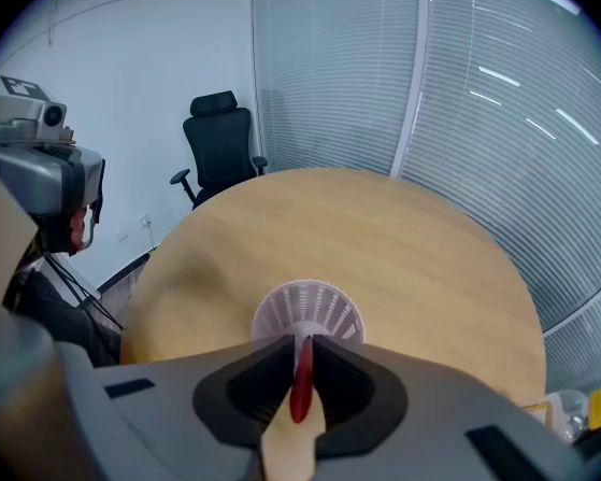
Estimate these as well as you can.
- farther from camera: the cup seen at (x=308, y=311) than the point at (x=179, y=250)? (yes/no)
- no
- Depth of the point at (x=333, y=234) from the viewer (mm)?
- 342 mm
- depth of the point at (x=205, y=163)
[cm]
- 112 cm
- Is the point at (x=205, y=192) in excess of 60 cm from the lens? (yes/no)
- yes
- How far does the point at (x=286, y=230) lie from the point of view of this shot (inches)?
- 14 in
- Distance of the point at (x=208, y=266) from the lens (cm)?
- 28 cm
